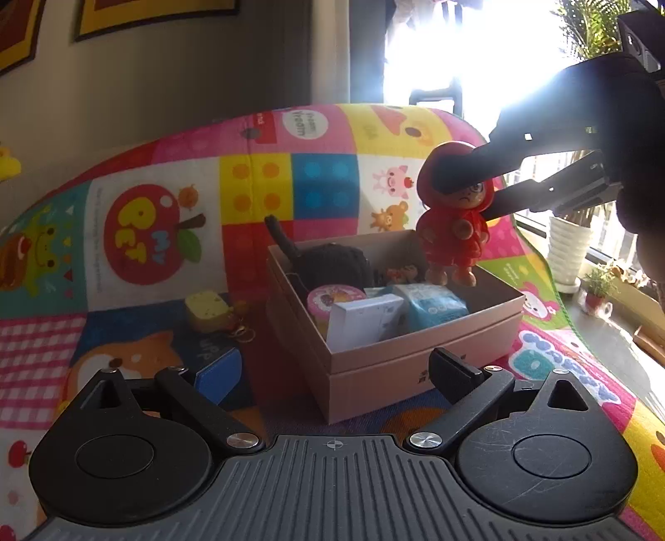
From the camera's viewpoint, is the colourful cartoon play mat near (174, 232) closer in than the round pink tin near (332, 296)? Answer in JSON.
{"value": false}
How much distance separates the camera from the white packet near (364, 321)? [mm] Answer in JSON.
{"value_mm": 260}
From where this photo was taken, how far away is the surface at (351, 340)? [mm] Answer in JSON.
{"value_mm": 251}
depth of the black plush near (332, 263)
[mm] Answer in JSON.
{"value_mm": 316}
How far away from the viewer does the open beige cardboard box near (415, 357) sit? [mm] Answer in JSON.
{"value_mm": 206}
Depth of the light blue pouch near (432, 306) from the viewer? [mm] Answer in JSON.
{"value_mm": 272}
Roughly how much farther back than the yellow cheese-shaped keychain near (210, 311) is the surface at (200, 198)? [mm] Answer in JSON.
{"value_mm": 76}
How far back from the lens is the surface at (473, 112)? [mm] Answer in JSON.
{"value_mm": 2191}
